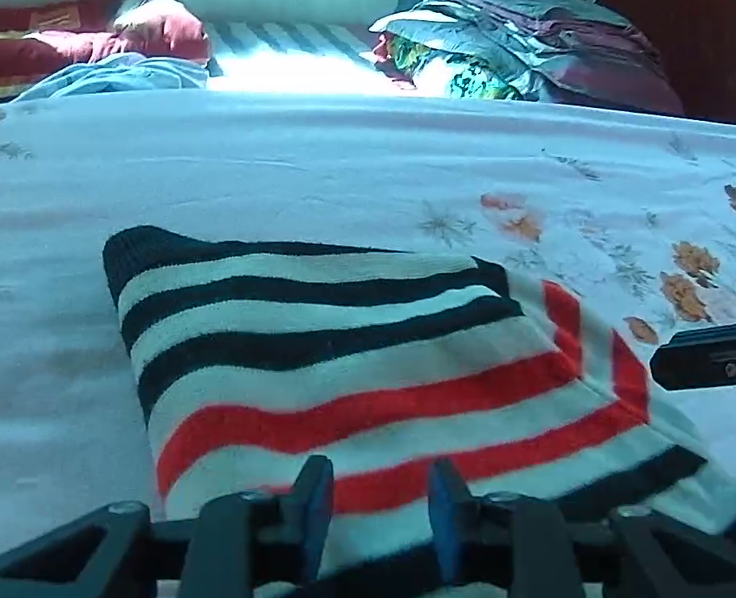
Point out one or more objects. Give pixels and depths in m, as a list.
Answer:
- small knitted sweater [335, 368]: 0.228 m
- red pillow [76, 39]: 1.202 m

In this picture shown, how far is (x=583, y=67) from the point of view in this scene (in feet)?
3.692

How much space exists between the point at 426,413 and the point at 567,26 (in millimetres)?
1219

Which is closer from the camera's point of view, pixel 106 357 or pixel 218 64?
pixel 106 357

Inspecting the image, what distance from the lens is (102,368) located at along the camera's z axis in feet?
0.846

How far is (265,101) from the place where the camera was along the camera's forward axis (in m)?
0.507

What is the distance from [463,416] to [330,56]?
150.9 centimetres

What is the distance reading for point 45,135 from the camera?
1.328ft

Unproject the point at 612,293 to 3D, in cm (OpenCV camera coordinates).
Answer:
(16.9, -0.5, 39.3)

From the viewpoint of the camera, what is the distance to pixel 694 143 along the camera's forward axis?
68.3 cm

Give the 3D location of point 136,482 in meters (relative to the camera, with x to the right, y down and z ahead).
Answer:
(-0.092, 0.072, 0.218)

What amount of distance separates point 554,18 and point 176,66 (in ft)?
2.649

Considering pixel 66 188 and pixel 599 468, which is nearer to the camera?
pixel 599 468

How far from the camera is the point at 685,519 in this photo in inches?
7.80

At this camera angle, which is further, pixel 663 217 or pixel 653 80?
pixel 653 80

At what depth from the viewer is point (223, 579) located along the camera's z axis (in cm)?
7.3

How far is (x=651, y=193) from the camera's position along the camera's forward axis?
53.8cm

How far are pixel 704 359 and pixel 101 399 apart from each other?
0.253m
